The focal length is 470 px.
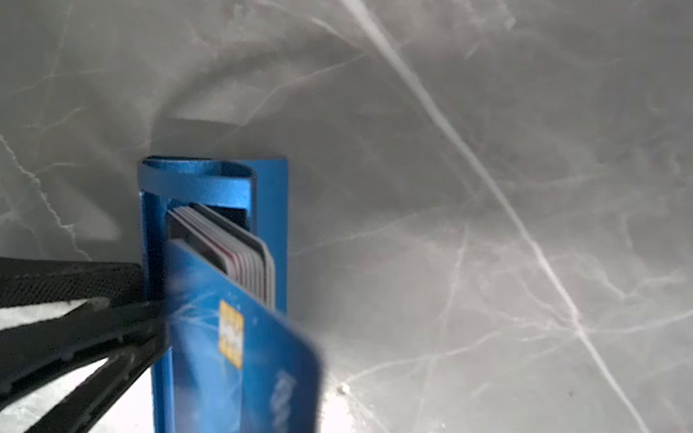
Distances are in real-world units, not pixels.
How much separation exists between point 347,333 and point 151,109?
9.2cm

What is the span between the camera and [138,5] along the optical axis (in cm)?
13.5

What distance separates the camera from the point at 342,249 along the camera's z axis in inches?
5.90

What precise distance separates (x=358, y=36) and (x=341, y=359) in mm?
95

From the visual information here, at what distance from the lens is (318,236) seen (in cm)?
14.9

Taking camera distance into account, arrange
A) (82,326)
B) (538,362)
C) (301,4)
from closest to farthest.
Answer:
(82,326), (301,4), (538,362)

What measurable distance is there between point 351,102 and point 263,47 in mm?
30

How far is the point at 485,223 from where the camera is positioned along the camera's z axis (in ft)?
0.487

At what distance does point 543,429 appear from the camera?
0.530ft

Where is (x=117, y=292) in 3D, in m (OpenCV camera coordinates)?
(-0.071, 0.022, 0.136)

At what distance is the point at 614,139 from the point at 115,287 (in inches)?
5.88

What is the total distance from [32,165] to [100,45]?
0.045 metres

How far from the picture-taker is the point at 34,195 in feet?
0.479

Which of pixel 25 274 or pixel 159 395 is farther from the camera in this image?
pixel 159 395

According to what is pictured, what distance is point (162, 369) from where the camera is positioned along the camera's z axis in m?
0.135

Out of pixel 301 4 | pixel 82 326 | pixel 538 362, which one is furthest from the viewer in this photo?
pixel 538 362

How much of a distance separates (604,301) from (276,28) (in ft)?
0.404

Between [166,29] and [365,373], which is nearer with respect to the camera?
[166,29]

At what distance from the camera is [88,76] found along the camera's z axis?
13.9 cm

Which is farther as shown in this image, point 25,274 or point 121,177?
point 121,177

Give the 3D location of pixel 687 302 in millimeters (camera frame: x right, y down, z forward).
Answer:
(97, 24, 153)

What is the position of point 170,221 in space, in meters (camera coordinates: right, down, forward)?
(-0.048, 0.001, 0.122)

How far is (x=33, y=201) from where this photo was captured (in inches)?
5.77
